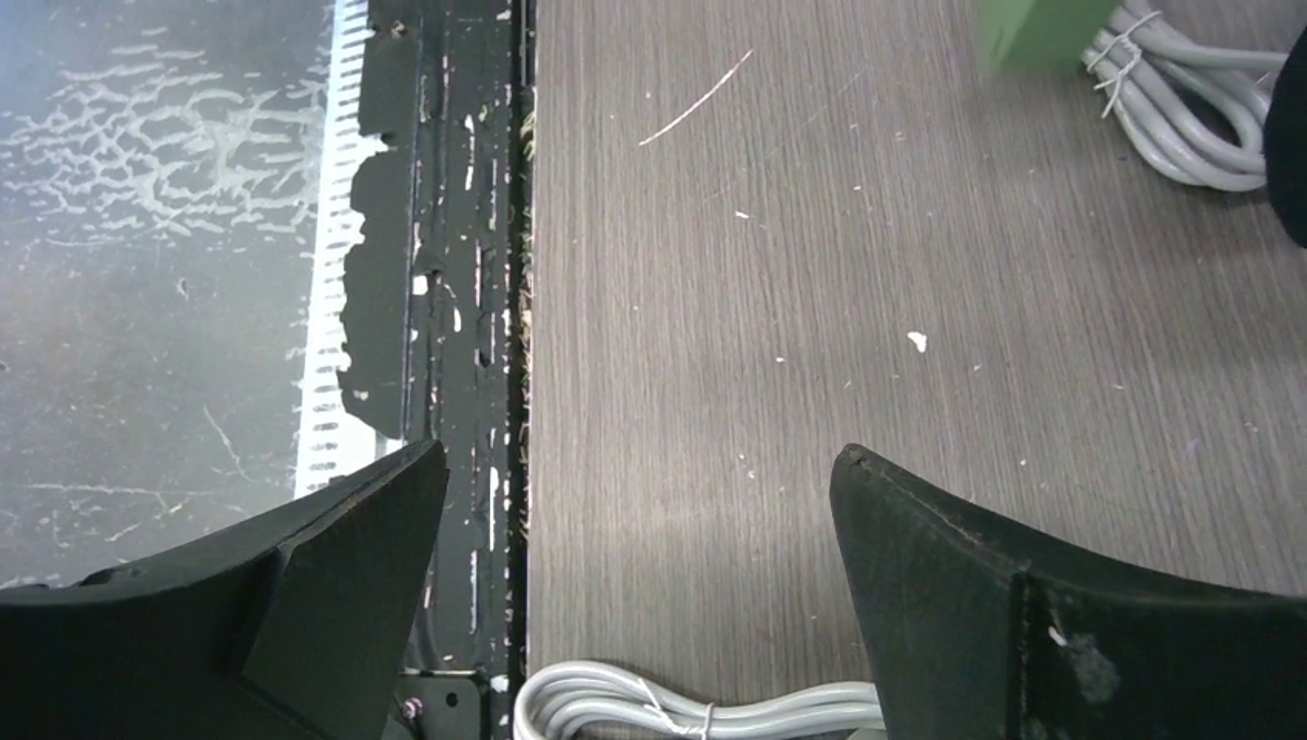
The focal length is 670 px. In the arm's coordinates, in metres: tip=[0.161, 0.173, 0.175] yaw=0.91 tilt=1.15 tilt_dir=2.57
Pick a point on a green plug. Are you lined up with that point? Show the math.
Green plug: pixel (1014, 34)
Going straight down, the gripper lands at: (712, 511)
Offset right in the picture ≈ 0.150 m
Offset up in the picture ≈ 0.211 m
Picture right, in the arm's axes = (cos(yaw), sin(yaw)) = (cos(0.91), sin(0.91)) = (0.614, 0.790)
Picture up, in the arm's axes = (-sin(yaw), cos(yaw)) = (-0.790, 0.614)
Move = offset right × picture right + offset up × picture up = 0.150 × (0.614, 0.790) + 0.211 × (-0.790, 0.614) = (-0.075, 0.248) m
Goal = tip + move = (0.161, 0.173) + (-0.075, 0.248) = (0.086, 0.421) m
Distance to move = √((-0.075)² + 0.248²) = 0.259 m
Lined up (within 0.02 m)? 0.259 ≥ 0.02, so no
